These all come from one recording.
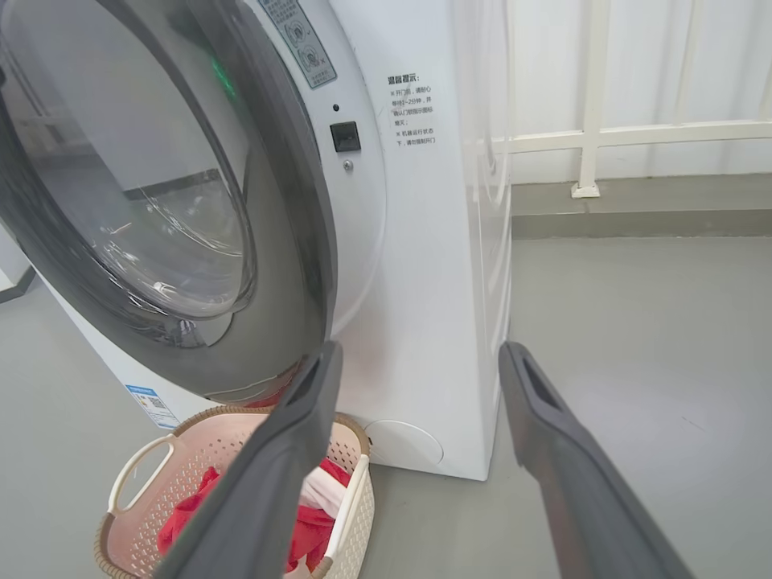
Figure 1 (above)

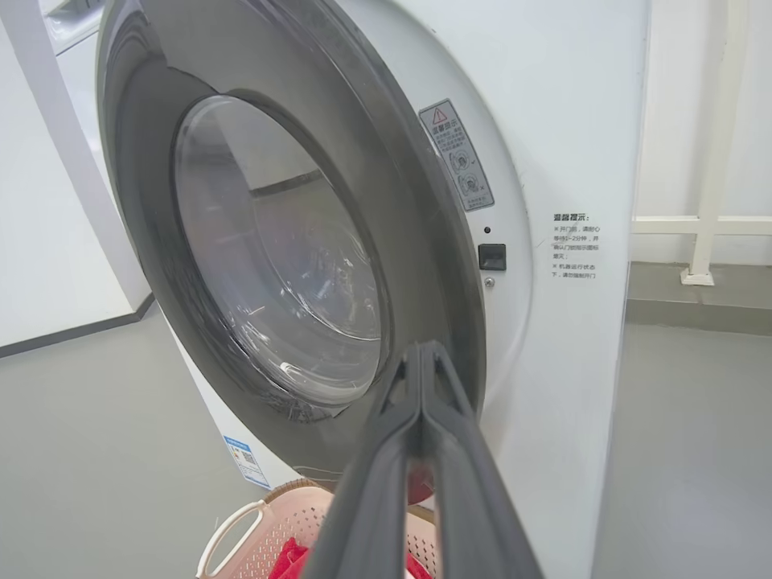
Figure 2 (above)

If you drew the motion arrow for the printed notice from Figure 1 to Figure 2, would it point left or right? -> right
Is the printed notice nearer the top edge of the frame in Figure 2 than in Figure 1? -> no
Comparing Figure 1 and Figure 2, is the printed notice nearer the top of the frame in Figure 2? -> no
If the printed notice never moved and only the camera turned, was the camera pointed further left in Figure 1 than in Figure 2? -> no
